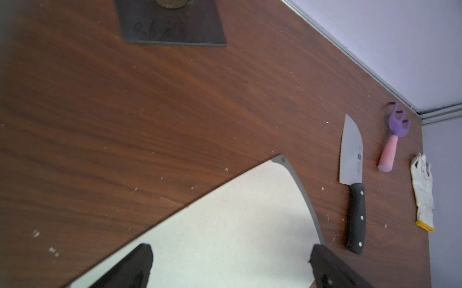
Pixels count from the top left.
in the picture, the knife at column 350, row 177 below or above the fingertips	above
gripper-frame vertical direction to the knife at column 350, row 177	down
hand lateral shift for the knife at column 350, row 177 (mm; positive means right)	249
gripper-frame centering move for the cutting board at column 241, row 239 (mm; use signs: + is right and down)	(15, 116)
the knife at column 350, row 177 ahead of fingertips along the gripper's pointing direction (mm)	217
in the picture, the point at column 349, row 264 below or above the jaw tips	below
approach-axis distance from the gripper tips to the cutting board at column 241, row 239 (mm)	90
